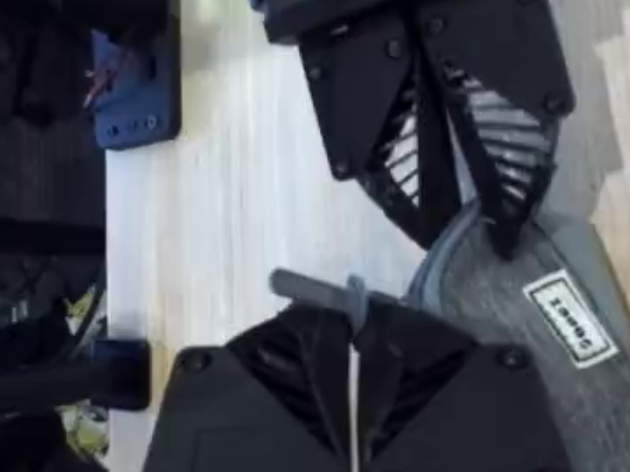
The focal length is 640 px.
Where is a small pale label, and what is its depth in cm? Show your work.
Pixel: (553, 292)
Endpoints: (544, 279), (598, 362)
Size in pixels = √((598 − 544)² + (362 − 279)²) = 99 px
Actual size ≈ 3.6 cm
Depth = focal length × actual size / size in pixels = 640 × 3.6 / 99 = 23.3 cm
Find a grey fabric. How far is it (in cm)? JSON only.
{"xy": [468, 287], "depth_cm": 23.5}
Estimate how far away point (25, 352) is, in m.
1.535
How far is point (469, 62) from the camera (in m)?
0.205
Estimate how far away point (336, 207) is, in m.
0.347
